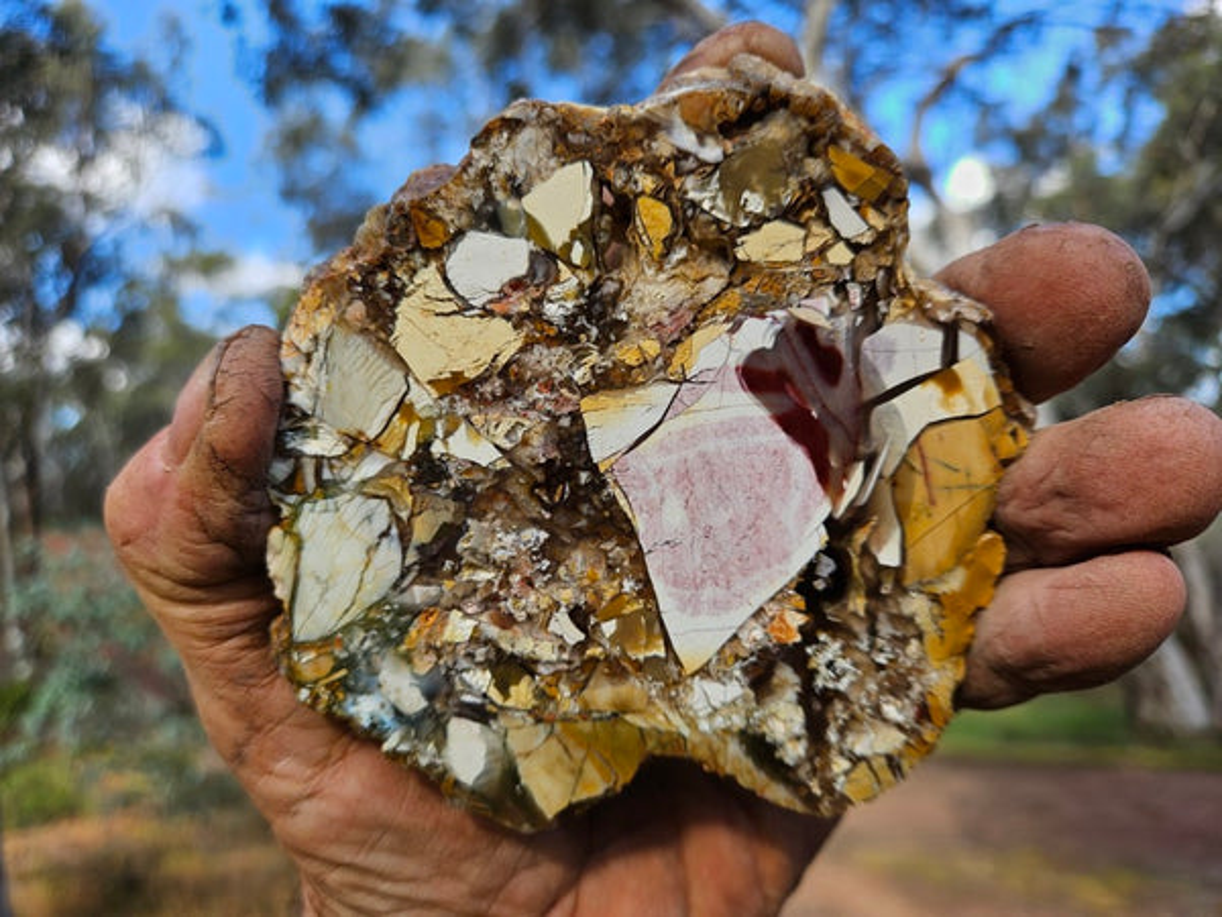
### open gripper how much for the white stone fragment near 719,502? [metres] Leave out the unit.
0.029

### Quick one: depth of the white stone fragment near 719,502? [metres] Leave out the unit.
0.145

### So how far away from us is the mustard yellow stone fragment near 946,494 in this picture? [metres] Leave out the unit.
0.153

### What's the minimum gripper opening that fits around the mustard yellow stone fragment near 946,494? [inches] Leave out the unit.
0.6

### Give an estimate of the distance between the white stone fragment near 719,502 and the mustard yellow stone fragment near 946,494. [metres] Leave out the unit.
0.034

